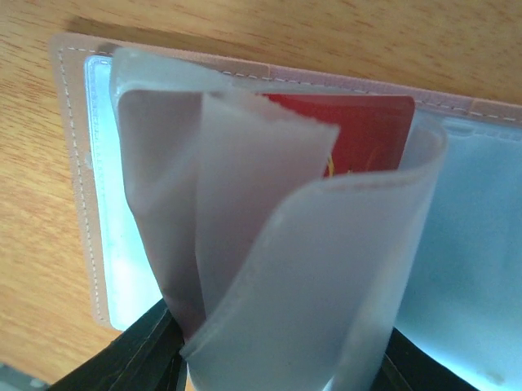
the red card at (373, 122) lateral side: Right.
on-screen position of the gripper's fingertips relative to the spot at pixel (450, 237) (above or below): Below.
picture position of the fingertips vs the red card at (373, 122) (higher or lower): Lower.
